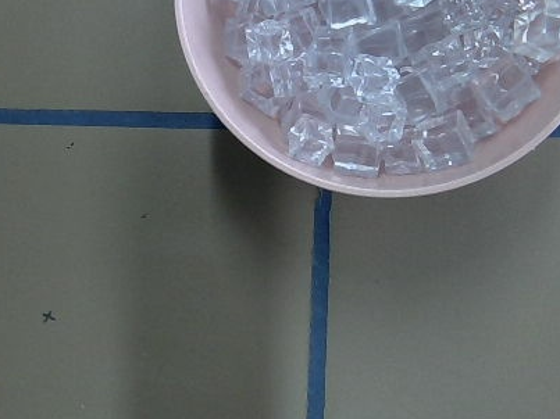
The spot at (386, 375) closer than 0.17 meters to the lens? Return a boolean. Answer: false
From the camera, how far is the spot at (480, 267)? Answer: ~0.383 meters
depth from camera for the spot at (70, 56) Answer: ~0.408 meters
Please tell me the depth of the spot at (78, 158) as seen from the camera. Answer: ~0.405 meters
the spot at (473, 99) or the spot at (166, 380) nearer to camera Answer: the spot at (473, 99)
